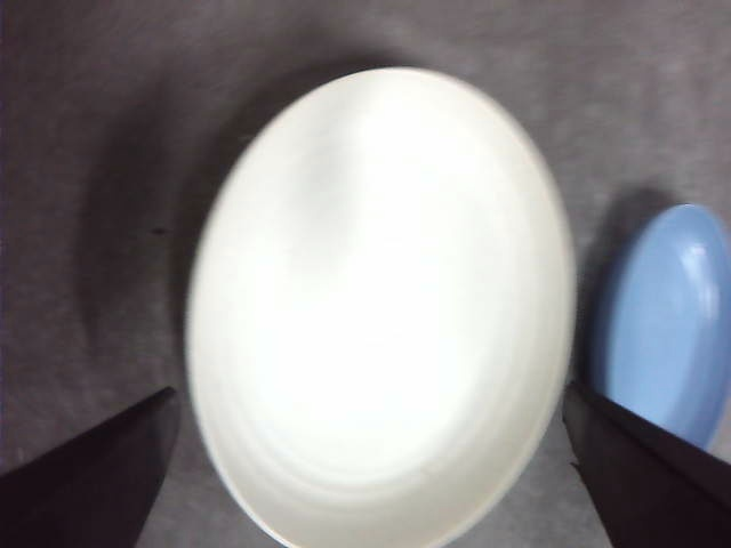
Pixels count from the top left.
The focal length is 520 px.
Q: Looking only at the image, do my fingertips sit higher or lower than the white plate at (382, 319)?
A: In the image, the fingertips appear lower than the white plate at (382, 319).
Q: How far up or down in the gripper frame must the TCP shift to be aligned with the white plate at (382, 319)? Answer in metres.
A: The gripper should go 0.031 metres down.
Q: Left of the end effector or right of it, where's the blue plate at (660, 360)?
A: Right, I think.
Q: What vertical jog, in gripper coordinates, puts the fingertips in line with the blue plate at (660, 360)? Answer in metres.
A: Move 0.124 metres down.
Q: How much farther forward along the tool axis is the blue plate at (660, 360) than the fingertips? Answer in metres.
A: About 0.235 metres.
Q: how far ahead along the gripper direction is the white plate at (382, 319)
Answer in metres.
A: Roughly 0.109 metres ahead of the tips.
